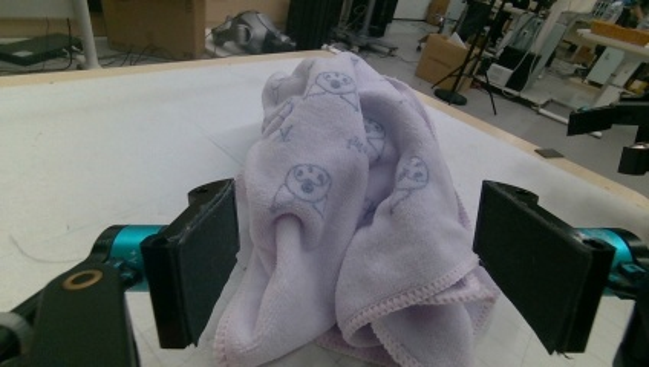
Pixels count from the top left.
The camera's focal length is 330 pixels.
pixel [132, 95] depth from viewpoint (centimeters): 32.8
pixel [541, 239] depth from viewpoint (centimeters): 7.3
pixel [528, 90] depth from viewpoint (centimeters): 313.2
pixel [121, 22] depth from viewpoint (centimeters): 197.5
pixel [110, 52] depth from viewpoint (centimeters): 199.3
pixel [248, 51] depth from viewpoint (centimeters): 235.2
